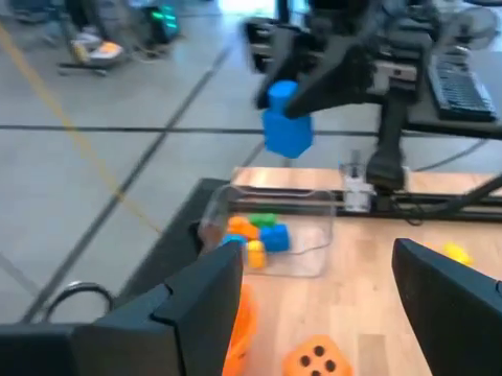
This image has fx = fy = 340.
* **the orange die at (317, 358) side relative to gripper (left/right):** Right
* **gripper approach offset of the orange die at (317, 358):** 275 mm
* **hand-cam up/down offset from the gripper axis to the orange die at (317, 358):** 334 mm down
